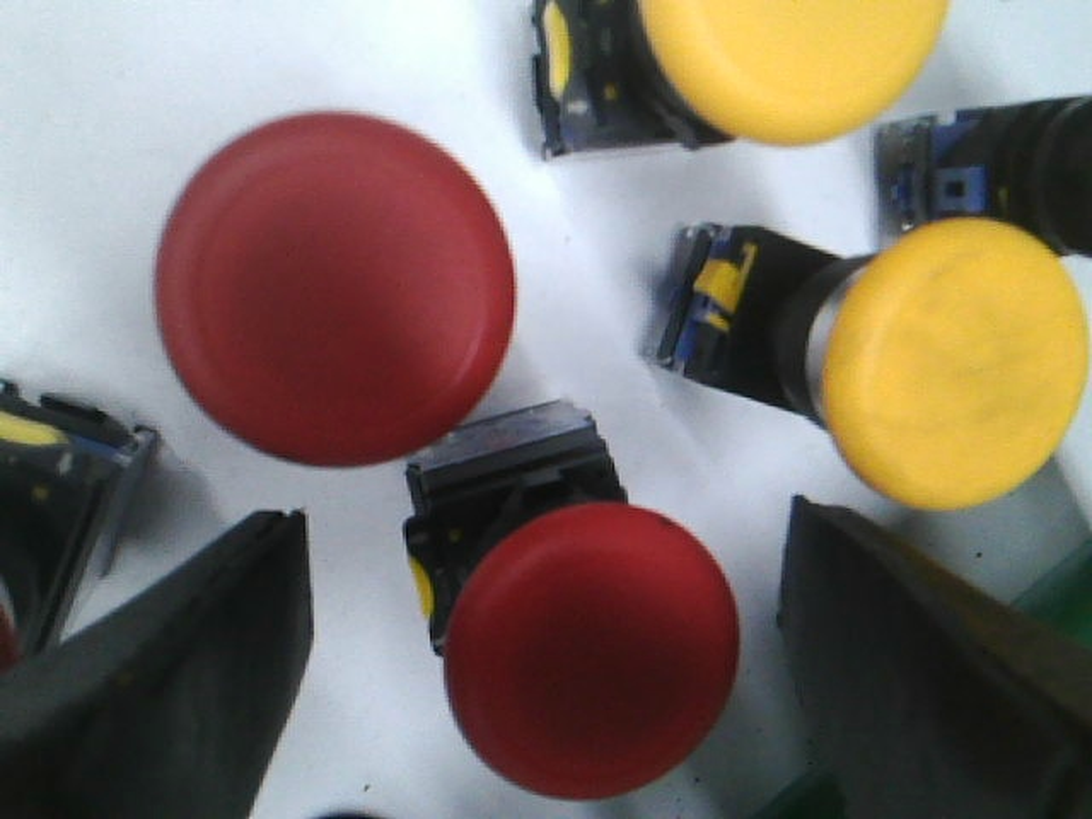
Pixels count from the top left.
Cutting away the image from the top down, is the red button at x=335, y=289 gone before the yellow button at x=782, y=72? No.
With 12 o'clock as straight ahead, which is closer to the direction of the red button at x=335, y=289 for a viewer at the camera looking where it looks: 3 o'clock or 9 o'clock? 9 o'clock.
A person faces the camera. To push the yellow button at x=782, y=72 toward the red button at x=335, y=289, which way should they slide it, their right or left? Right.
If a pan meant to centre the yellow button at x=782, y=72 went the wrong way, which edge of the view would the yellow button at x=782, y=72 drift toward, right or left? Right.
